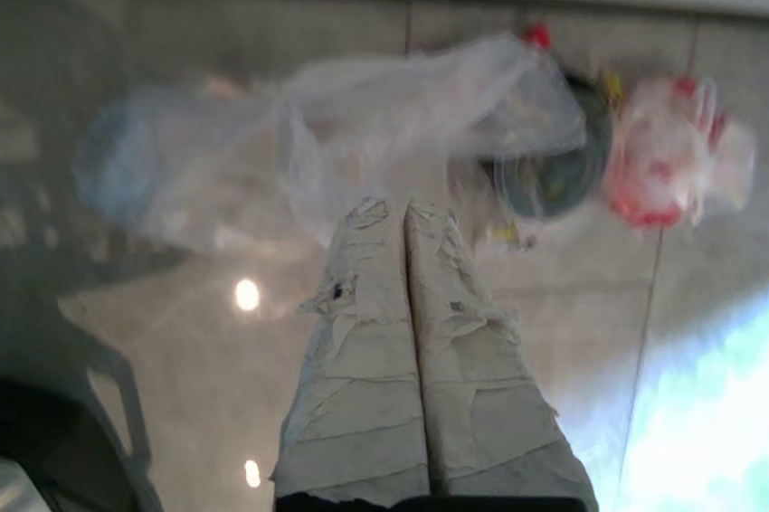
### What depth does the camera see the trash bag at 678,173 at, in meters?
0.712 meters

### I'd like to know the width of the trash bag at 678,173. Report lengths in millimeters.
183 millimeters

